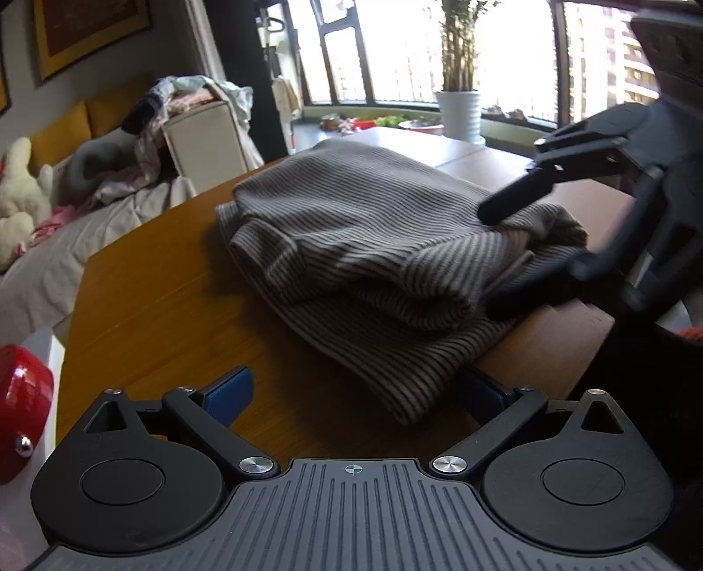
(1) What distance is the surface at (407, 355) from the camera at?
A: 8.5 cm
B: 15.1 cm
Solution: B
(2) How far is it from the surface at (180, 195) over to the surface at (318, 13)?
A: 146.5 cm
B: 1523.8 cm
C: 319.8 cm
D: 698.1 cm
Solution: C
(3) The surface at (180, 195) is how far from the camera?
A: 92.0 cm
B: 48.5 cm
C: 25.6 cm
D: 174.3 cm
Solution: A
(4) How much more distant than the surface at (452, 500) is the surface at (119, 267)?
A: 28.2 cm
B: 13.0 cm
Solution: A
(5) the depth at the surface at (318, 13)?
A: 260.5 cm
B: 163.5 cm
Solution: A
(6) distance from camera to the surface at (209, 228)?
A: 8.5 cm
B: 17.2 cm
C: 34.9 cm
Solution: C
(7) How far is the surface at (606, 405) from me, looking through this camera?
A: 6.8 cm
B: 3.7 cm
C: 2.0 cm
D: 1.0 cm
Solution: A
